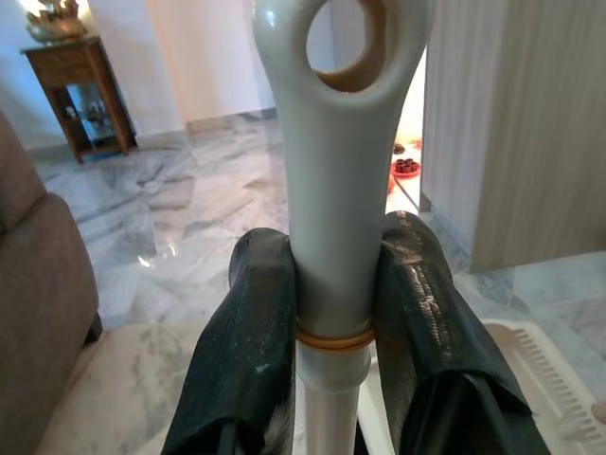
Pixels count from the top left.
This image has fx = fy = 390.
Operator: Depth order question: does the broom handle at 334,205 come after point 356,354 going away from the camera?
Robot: No
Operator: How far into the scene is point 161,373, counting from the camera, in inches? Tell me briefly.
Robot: The depth of point 161,373 is 40.2 inches.
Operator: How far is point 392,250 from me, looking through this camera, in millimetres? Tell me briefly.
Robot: Along the camera's viewing axis, point 392,250 is 86 millimetres out.
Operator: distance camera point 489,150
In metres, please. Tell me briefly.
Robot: Looking through the camera, point 489,150 is about 0.979 metres away.
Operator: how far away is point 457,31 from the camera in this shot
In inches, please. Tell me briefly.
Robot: Point 457,31 is at a depth of 39.7 inches.
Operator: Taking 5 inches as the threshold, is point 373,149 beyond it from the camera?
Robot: No
